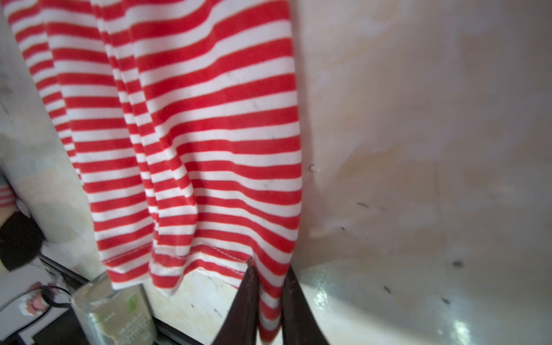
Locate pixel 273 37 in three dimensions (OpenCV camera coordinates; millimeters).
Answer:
(1, -36, 58)

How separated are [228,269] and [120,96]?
0.315 ft

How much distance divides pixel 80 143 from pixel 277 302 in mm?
115

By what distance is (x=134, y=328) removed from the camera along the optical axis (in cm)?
19.6

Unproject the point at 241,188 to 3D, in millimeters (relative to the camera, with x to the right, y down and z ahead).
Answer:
(-12, 9, 80)

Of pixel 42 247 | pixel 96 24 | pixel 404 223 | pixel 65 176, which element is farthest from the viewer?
pixel 42 247

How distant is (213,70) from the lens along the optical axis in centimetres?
6.8

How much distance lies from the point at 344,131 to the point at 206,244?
0.09m

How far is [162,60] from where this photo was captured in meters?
0.07

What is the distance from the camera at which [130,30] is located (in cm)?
7.0

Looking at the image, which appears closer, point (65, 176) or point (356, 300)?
point (356, 300)

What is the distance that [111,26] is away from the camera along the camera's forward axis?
79 mm

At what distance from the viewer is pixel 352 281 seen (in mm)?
82

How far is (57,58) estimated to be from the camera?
8.6 centimetres

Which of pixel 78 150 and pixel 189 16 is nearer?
pixel 189 16

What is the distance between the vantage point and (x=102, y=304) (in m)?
0.18

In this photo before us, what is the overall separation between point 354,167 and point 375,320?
67 mm

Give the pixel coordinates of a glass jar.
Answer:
(113, 313)
